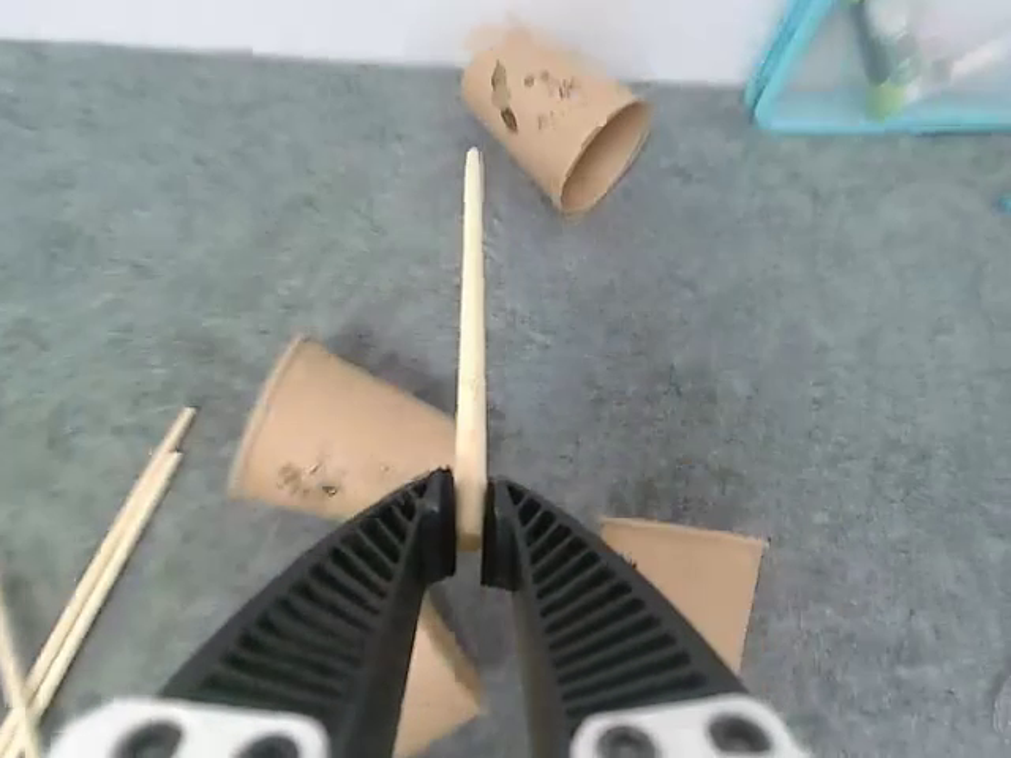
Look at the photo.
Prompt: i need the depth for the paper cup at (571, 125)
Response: 35.2 centimetres.

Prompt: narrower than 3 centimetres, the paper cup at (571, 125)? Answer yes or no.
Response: No.

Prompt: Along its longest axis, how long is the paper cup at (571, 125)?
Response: 10.1 centimetres.

